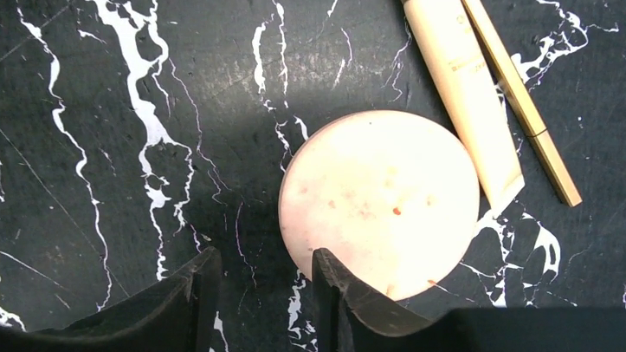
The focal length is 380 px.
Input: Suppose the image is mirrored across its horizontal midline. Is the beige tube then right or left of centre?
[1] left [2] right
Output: [2]
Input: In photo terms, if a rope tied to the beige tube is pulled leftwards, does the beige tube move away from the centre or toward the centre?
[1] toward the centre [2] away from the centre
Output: [1]
